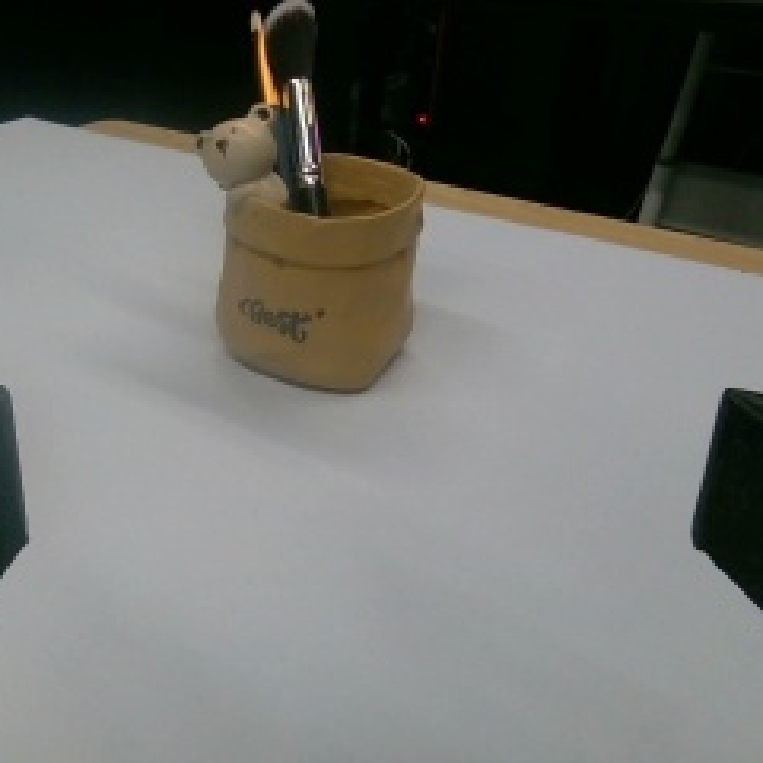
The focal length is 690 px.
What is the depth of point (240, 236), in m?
0.264
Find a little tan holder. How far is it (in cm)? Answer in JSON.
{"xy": [316, 271], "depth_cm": 25.2}
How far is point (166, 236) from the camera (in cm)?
42.2
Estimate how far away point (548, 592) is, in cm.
20.1
